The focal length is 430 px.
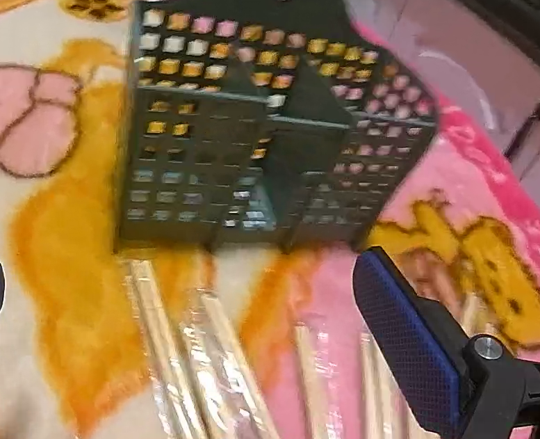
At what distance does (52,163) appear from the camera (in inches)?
10.10

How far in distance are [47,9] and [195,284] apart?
14.57 inches

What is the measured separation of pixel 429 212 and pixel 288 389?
0.222 m

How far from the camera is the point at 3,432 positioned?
0.484 feet

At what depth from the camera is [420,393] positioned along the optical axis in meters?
0.082

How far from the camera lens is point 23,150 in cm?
25.3

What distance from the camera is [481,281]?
0.335 meters

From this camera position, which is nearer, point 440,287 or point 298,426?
point 298,426

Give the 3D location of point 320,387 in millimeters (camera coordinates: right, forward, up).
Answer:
(31, 224, -92)

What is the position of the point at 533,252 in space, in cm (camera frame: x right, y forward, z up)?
(28.4, 39.6, -4.8)

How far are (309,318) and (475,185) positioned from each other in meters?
0.286

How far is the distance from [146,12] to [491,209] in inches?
15.14

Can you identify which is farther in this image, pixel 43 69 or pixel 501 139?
pixel 501 139

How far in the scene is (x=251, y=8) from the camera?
0.735ft

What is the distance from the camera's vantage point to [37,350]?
17.9 centimetres

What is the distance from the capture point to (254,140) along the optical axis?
205mm

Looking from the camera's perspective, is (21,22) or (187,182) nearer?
(187,182)
